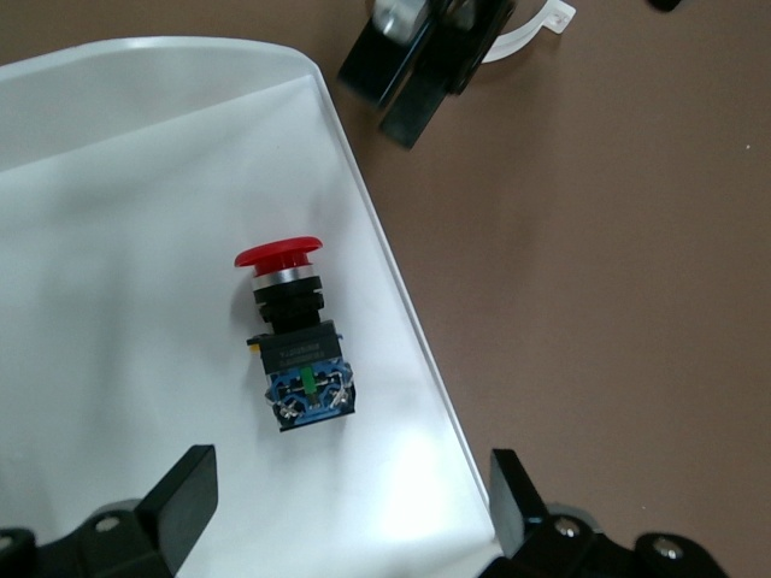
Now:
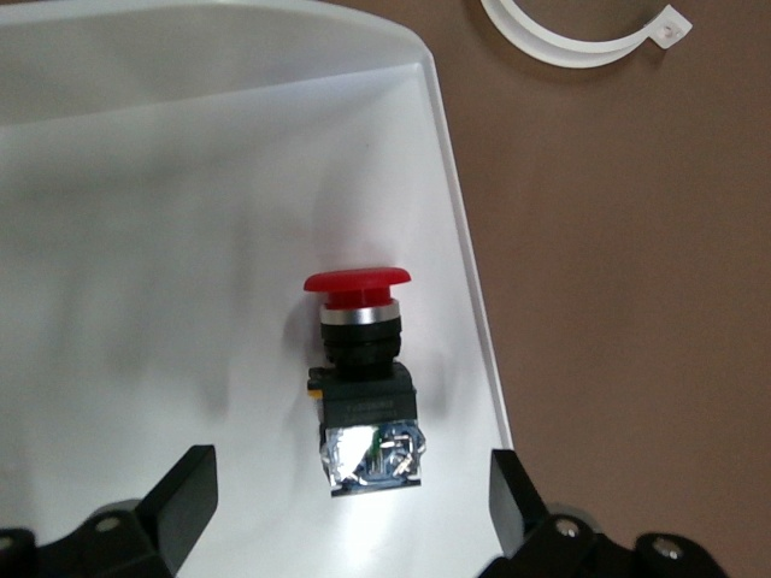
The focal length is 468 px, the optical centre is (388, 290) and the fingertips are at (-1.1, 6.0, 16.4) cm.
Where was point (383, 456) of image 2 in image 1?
[319, 393]
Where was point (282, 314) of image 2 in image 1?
[225, 295]
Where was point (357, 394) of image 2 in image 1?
[288, 342]
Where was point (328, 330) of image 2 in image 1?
[259, 295]
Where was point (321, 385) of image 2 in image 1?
[257, 340]
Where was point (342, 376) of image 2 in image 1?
[277, 332]
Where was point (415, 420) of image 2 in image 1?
[340, 357]
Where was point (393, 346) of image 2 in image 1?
[314, 299]
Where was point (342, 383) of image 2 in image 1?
[275, 335]
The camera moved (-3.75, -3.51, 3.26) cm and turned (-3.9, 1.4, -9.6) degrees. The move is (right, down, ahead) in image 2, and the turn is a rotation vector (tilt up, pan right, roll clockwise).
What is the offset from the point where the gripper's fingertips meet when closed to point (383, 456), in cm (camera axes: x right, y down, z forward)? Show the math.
Match in image 1: (319, 393)
Lens distortion: small
With the camera's turn undone = (319, 393) rotated by (3.9, -1.4, 9.6) degrees = (295, 347)
Disparity in y = 347 - 456 = -109 px
Pixels from centre = 347 - 290 = 57 px
Depth = (focal length * move down - pixels from centre * move ahead) / disparity = (468 * (-3.51) - 57 * 3.26) / (-109) = (-1642.68 - 185.82) / (-109) = -1828.5 / (-109) = 16.8 cm
Right of the camera = (x - centre x) * depth / focal length = (383 - 388) * 16.8 / 468 = -0.2 cm
Down from the camera = (y - centre y) * depth / focal length = (456 - 290) * 16.8 / 468 = 6.0 cm
Offset = (right, down, depth) - fingertips = (-0.2, 6.0, 16.8) - (-1.1, 6.0, 16.4) = (0.9, 0.0, 0.4) cm
If I closed now, would that point be between the fingertips? yes
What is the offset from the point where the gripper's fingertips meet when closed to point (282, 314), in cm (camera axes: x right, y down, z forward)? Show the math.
Match in image 1: (225, 295)
Lens distortion: small
With the camera's turn undone = (225, 295) rotated by (3.9, -1.4, 9.6) degrees = (216, 235)
Disparity in y = 235 - 314 = -79 px
Pixels from centre = 235 - 290 = -55 px
Depth = (focal length * move down - pixels from centre * move ahead) / disparity = (468 * (-3.51) - (-55) * 3.26) / (-79) = (-1642.68 - (-179.3)) / (-79) = -1463.38 / (-79) = 18.5 cm
Right of the camera = (x - centre x) * depth / focal length = (282 - 388) * 18.5 / 468 = -4.2 cm
Down from the camera = (y - centre y) * depth / focal length = (314 - 290) * 18.5 / 468 = 0.9 cm
Offset = (right, down, depth) - fingertips = (-4.2, 0.9, 18.5) - (-1.1, 6.0, 16.4) = (-3.1, -5.1, 2.1) cm
If I closed now, would that point be between the fingertips? no
